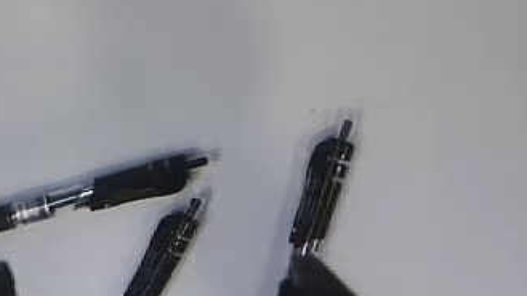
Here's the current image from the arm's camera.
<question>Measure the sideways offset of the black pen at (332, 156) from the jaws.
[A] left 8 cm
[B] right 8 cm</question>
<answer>B</answer>
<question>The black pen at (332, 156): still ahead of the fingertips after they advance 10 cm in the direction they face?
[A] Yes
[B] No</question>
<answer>A</answer>
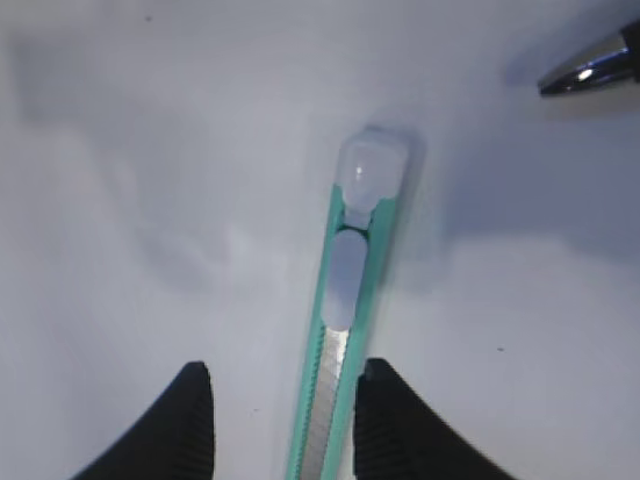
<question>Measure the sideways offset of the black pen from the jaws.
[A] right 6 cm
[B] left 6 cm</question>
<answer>A</answer>
